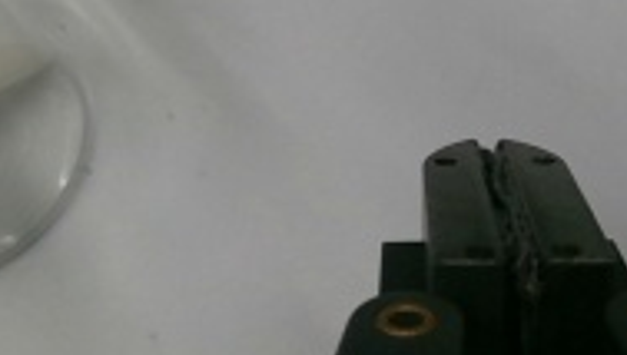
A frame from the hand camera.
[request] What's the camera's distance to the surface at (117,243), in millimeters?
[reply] 205 mm
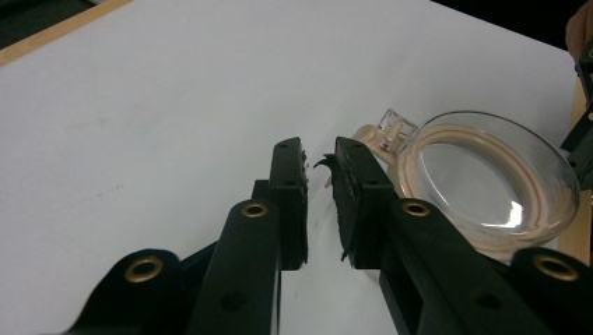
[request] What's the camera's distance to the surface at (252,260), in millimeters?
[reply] 61 mm
